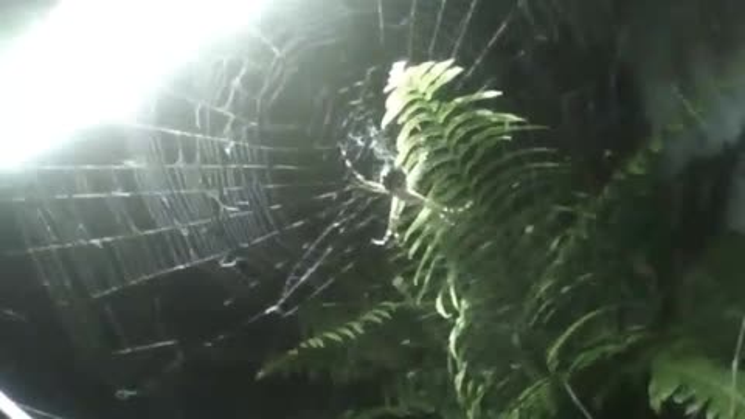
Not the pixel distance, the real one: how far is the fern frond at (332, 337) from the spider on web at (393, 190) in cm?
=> 7.0 cm
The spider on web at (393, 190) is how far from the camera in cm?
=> 76.0 cm
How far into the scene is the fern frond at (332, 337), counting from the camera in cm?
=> 77.8 cm
